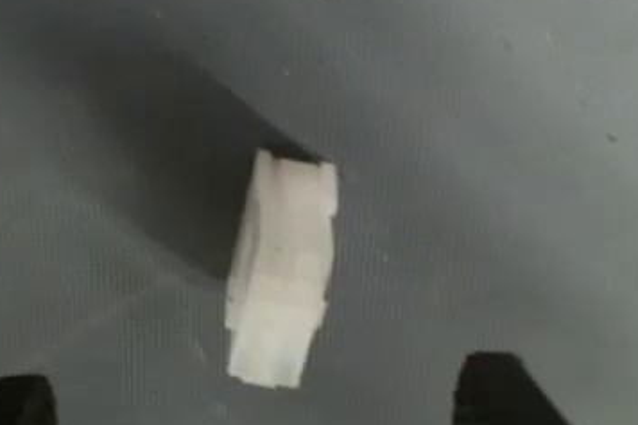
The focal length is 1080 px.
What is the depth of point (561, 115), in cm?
15.7
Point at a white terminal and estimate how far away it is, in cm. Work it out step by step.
Location: (284, 253)
Opposite edges: (263, 386), (296, 162)
Apparent size = √((296 - 263)² + (386 - 162)²) = 226 px
Actual size ≈ 3.2 cm
Distance from the camera = focal length × actual size / apparent size = 1080 × 3.2 / 226 = 15.3 cm
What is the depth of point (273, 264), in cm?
14.9
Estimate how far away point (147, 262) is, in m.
0.17
